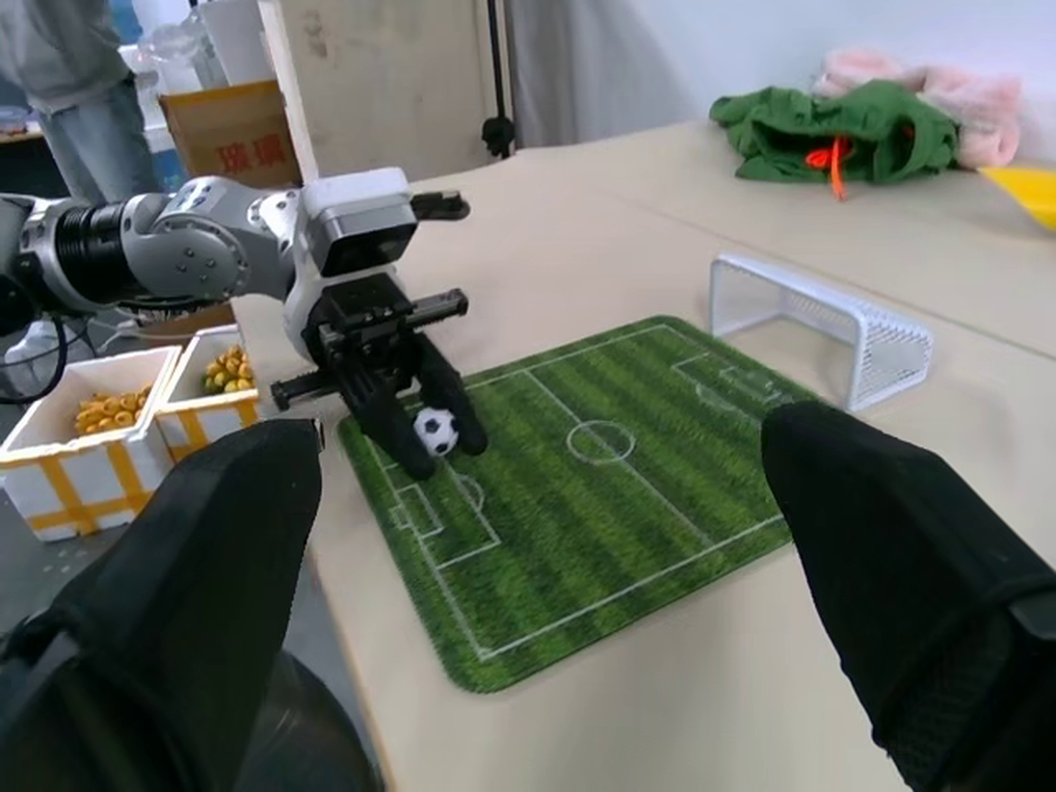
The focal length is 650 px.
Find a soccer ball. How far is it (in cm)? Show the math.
Pixel: (434, 424)
Endpoints: (426, 408), (448, 451)
Size in the image = √((448 - 426)² + (451 - 408)²) = 48 px
True size ≈ 2.2 cm
Distance = focal length · true size / size in the image = 650 · 2.2 / 48 = 29.8 cm
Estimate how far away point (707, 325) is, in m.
0.442
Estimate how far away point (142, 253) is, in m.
0.361
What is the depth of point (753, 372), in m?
0.383
